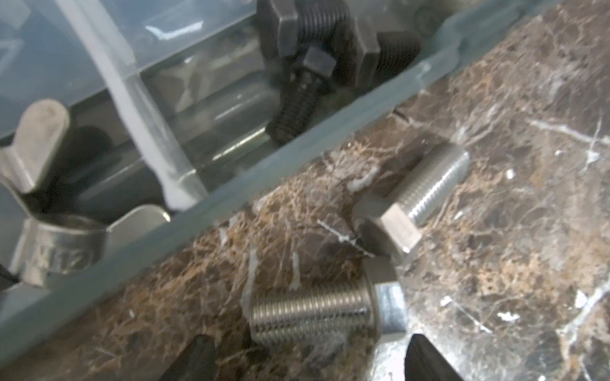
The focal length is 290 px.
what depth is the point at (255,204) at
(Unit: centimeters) 11.3 cm
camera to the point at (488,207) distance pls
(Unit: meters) 0.126 m
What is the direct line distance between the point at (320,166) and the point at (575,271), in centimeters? 12.1 cm
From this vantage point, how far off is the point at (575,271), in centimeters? 12.8 cm
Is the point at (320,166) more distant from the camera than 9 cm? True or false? True
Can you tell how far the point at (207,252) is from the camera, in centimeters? 10.8 cm
